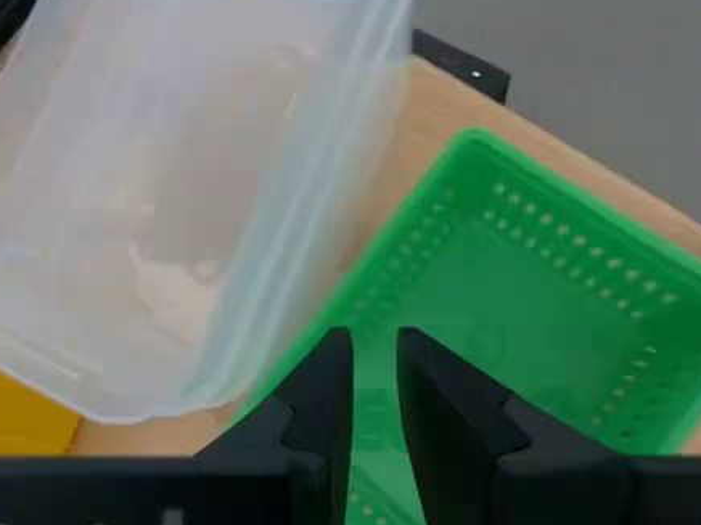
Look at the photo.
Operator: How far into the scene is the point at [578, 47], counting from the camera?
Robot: Its depth is about 126.8 cm.
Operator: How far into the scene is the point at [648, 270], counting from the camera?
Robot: Its depth is about 18.0 cm.
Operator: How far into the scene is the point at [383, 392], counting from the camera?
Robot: Its depth is about 22.5 cm.
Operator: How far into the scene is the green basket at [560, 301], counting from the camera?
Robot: Its depth is about 22.0 cm.
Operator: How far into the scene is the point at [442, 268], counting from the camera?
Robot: Its depth is about 23.1 cm.
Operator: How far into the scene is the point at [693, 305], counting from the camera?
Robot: Its depth is about 17.6 cm.
